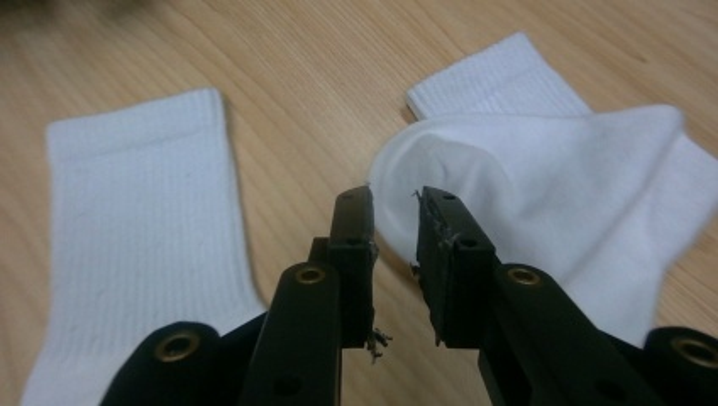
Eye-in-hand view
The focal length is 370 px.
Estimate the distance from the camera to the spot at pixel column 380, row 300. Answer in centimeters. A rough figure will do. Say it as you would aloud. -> fourteen centimetres
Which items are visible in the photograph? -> White socks, a black gripper, a wooden-looking surface
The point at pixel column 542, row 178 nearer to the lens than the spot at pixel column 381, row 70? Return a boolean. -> true
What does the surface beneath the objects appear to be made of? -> Wood or wood-effect laminate
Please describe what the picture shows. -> A black two-fingered gripper is positioned above a light wood-grain surface on which white socks are lying, one on the left and the others on the right.
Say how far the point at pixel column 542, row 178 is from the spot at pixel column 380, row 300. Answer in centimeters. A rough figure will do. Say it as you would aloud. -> seven centimetres
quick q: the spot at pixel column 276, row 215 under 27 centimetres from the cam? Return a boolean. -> true
